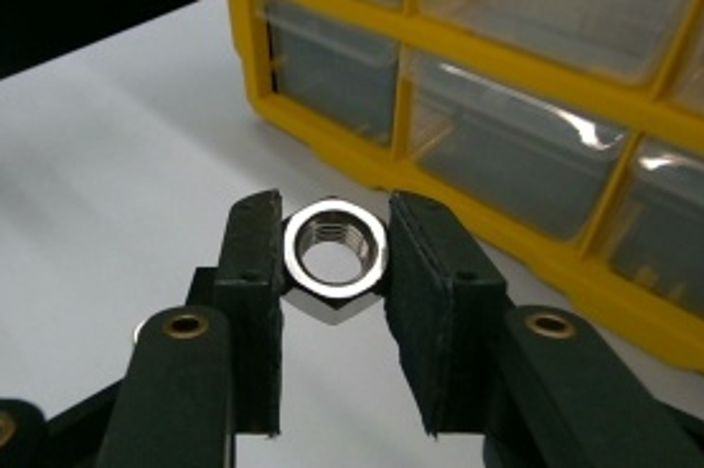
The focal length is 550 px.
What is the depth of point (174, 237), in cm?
34.6
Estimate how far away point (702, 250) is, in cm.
23.7
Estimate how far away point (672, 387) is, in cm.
25.3
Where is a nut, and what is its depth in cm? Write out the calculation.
Location: (331, 222)
Endpoints: (335, 199), (335, 321)
Size in the image = 321 - 199 = 122 px
Real size: about 2.3 cm
Depth = focal length * real size / size in the image = 550 * 2.3 / 122 = 10.4 cm
